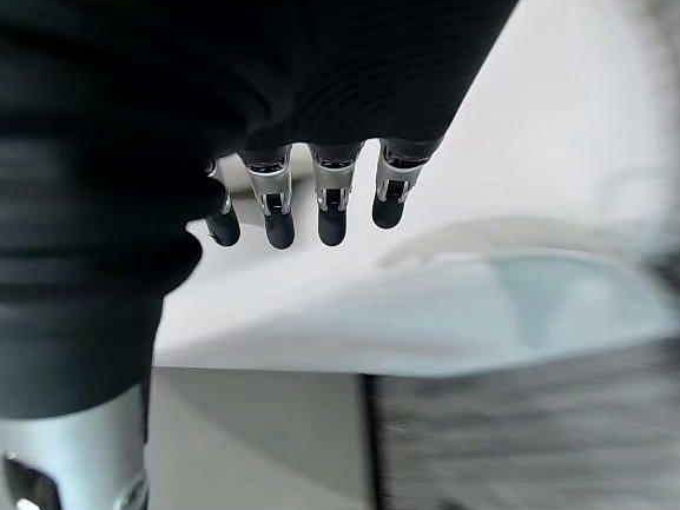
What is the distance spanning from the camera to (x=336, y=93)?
7.8cm

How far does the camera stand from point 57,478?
65 mm

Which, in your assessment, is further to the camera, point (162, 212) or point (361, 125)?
point (361, 125)

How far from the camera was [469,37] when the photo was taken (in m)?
0.071

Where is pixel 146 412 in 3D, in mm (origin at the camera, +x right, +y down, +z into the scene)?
(-42, 34, 78)

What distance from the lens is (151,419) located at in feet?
2.036

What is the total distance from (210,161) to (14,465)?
6.8 cm

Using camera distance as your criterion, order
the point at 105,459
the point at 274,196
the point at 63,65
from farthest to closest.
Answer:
the point at 274,196 → the point at 105,459 → the point at 63,65

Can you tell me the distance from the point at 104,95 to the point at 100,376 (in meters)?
0.044

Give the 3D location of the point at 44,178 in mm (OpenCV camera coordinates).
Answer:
(-37, -10, 45)

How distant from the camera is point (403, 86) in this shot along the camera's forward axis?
0.079m

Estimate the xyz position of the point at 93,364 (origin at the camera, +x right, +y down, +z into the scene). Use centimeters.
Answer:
(-4.0, 1.8, 5.9)

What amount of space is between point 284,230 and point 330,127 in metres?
0.103

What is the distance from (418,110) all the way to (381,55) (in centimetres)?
2.0

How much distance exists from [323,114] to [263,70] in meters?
0.025

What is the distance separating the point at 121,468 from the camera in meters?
0.071

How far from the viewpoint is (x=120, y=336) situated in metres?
0.060

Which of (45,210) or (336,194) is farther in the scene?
(336,194)

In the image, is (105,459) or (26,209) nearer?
(26,209)

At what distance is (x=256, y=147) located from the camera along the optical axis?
0.103 metres

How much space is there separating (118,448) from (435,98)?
0.321ft

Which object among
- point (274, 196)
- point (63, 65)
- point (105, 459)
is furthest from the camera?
point (274, 196)

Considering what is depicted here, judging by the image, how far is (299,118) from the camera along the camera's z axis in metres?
0.085
